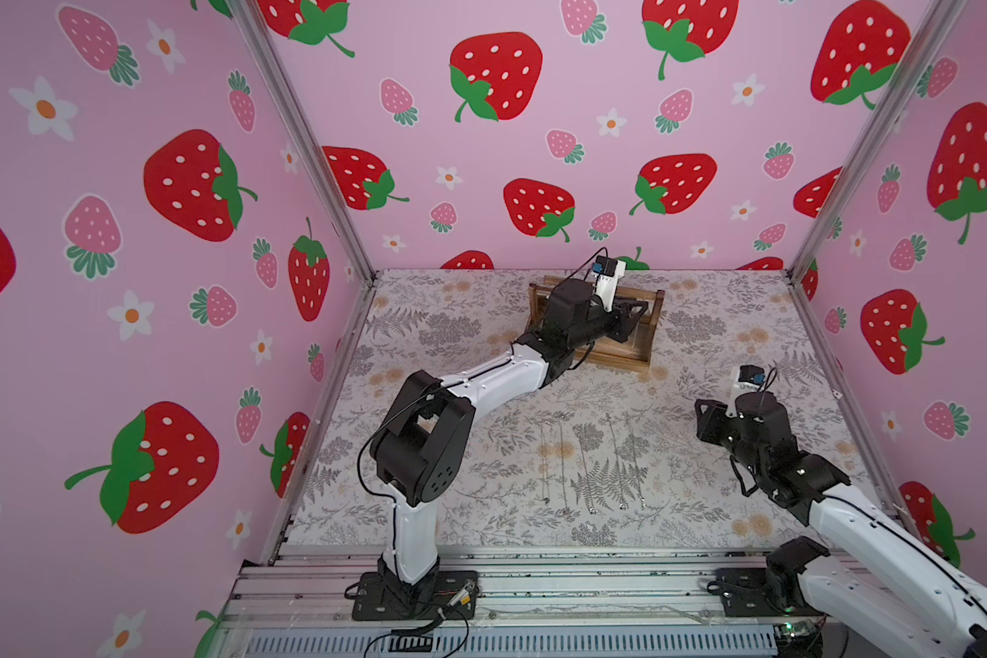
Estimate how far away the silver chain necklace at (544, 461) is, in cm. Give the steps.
Opposite edges: (544, 420), (544, 502)
True span: about 16.4 cm
Apparent span = 502 - 420 = 82 px
Focal length: about 450 px
Distance = focal length * true span / apparent span = 450 * 16.4 / 82 = 90.0 cm
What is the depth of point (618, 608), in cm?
74.7
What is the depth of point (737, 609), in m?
0.738
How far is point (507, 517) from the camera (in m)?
0.838
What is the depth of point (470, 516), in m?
0.844
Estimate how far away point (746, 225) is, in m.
1.162
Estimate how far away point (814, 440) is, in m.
0.934
